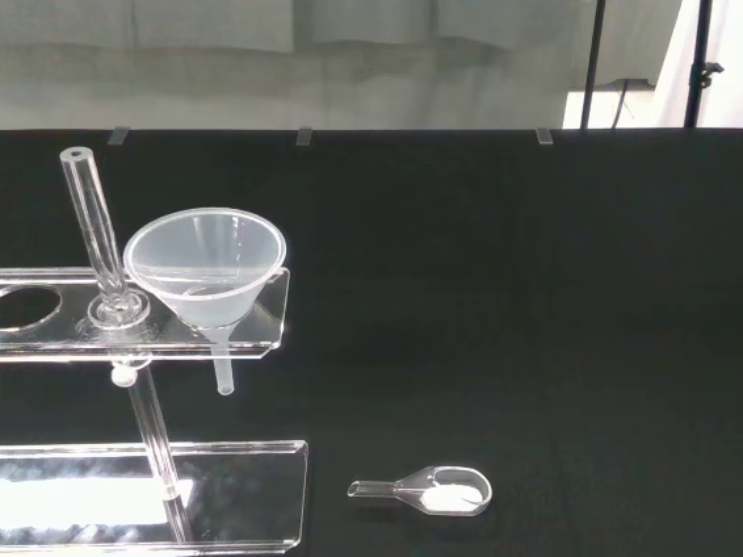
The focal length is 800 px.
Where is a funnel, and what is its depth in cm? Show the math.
Position in the image: (205, 268)
Edges: (177, 317), (282, 235)
Size in the image = √((282 - 177)² + (317 - 235)²) = 133 px
Real size ≈ 7.5 cm
Distance = focal length × real size / size in the image = 800 × 7.5 / 133 = 45.1 cm
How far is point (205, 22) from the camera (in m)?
1.25
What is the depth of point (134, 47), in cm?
126.7
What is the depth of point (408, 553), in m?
0.56
